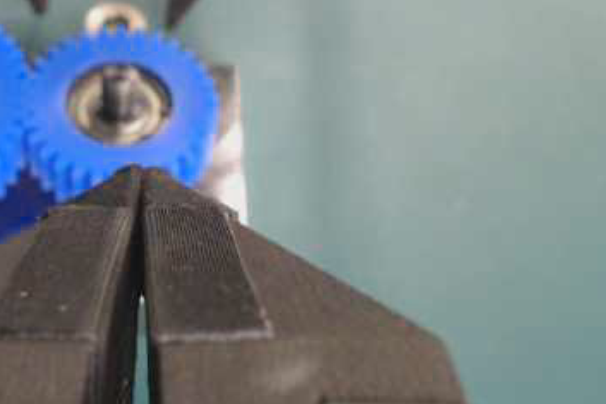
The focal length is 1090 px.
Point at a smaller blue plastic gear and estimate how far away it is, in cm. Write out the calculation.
Position in the image: (69, 160)
Edges: (29, 122), (216, 100)
Apparent size = √((216 − 29)² + (122 − 100)²) = 188 px
Actual size ≈ 5.5 cm
Distance from the camera = focal length × actual size / apparent size = 1090 × 5.5 / 188 = 31.9 cm
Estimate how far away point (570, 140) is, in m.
0.38
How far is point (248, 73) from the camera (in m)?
0.39
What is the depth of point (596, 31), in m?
0.41
